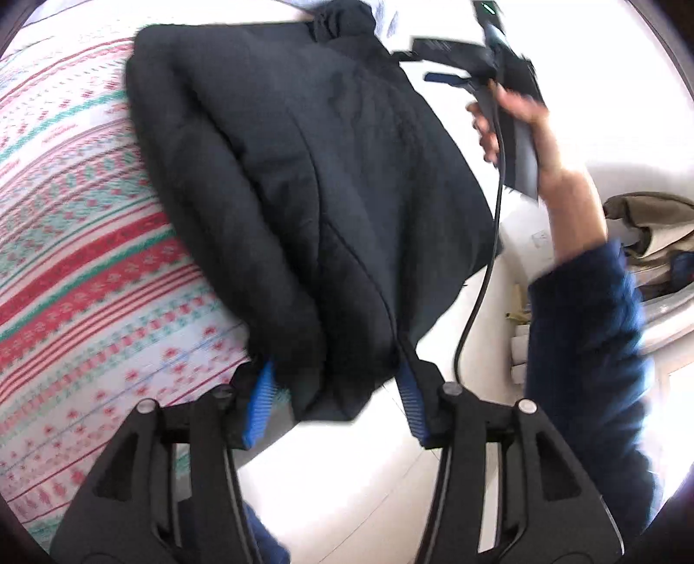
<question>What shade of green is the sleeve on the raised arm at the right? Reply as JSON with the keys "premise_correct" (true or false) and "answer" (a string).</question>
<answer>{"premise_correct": false, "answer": "The sleeve is not green; it is dark navy blue."}</answer>
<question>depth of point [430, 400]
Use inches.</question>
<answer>2.9 inches.</answer>
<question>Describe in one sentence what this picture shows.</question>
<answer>A gripper's two jaws hold a dark piece of fabric beside a patterned striped cloth, while a hand at the right holds up a black device with a cable.</answer>
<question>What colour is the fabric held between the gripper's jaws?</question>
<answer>The fabric is black.</answer>
